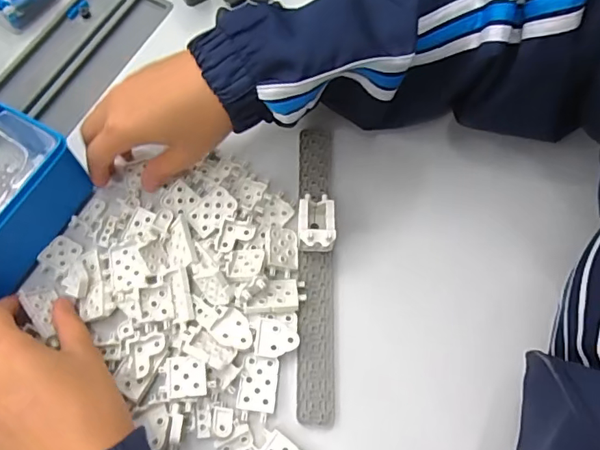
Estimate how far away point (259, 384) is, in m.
0.329
